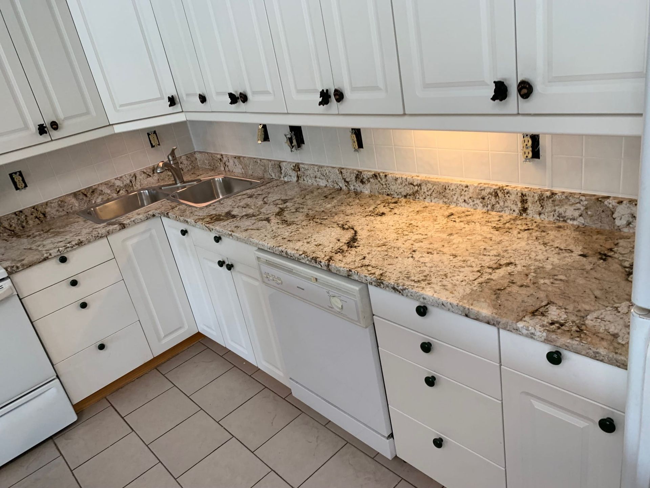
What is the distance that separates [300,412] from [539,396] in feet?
4.39

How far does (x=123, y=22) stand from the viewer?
240cm

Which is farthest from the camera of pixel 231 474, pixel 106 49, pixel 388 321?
pixel 106 49

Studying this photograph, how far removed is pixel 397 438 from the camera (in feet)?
5.76

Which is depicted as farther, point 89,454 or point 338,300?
point 89,454

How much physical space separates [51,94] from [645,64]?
2.44 meters

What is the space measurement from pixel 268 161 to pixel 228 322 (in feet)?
2.95

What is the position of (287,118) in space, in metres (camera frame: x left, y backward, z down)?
(0.15, -1.94, -0.50)

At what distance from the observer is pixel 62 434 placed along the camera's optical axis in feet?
8.11

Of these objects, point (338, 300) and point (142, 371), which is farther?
point (142, 371)

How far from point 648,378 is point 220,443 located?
184cm

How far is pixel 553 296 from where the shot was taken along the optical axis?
122 centimetres

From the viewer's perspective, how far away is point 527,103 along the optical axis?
1171 millimetres

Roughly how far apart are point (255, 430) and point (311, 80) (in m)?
1.55

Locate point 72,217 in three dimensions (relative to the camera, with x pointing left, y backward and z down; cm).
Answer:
(143, -277, -15)

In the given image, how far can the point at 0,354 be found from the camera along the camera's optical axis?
2.21 m

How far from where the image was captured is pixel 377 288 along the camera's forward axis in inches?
59.0

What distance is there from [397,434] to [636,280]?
3.78ft

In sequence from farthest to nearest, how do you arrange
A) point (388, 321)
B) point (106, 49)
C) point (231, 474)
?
point (106, 49)
point (231, 474)
point (388, 321)

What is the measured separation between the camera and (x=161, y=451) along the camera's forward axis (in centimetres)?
224

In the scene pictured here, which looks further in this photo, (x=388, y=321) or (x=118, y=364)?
(x=118, y=364)

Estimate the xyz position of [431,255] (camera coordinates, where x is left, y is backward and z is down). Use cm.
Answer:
(-33, -154, 3)

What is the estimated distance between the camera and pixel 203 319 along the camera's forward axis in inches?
110
